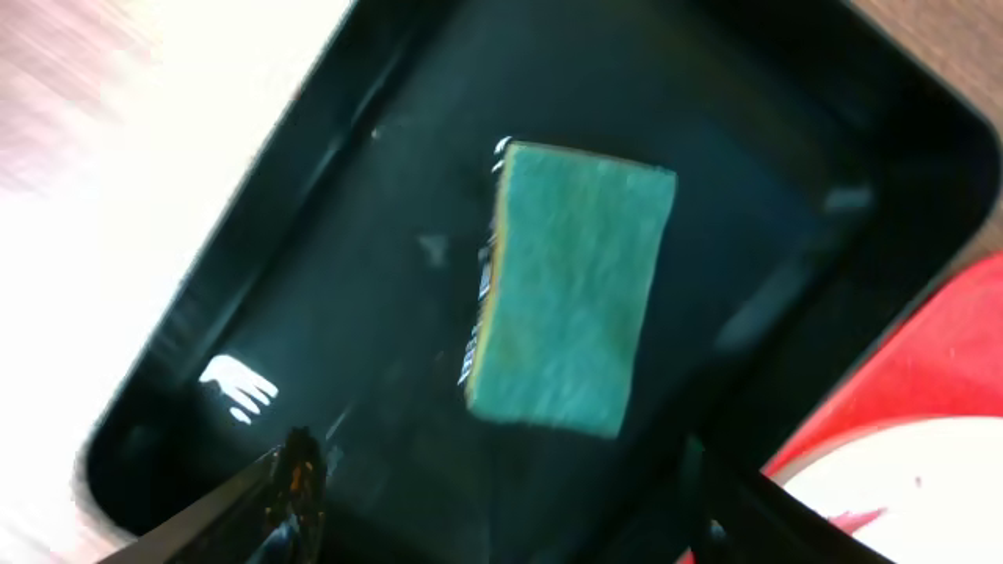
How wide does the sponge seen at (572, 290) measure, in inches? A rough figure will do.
approximately 2 inches
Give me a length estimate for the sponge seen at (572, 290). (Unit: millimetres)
approximately 90 millimetres
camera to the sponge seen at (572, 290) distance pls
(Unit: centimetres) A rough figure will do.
approximately 16 centimetres
